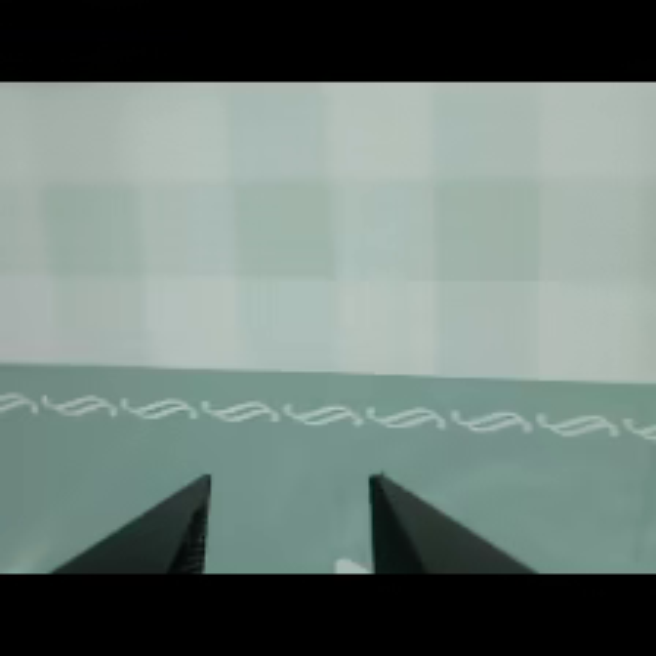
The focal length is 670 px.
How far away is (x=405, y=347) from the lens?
28.4 cm

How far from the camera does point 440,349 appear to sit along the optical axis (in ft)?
0.929

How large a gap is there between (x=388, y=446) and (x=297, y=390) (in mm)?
47

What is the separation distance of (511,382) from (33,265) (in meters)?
0.209

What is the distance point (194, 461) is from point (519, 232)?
0.554 feet

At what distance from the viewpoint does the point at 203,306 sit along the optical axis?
0.285 meters

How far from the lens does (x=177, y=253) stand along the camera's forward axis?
0.281m

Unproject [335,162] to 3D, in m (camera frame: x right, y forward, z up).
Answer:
(0.020, 0.269, 0.081)

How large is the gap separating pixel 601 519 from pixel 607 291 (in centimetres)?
10.1

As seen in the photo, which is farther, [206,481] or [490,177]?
[490,177]

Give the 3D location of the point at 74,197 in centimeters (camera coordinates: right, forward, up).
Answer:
(-8.7, 27.9, 7.0)

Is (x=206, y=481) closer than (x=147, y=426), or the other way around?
(x=206, y=481)

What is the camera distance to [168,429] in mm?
299

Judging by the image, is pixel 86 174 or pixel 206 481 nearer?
pixel 206 481

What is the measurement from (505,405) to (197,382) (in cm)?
13.3

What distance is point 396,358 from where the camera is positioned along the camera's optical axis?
28.5 centimetres

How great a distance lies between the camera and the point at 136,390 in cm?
29.5

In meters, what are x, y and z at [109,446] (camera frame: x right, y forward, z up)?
(-0.079, 0.302, -0.036)

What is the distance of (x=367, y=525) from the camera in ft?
1.000

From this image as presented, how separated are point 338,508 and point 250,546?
4.5 centimetres

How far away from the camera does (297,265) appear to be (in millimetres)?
279
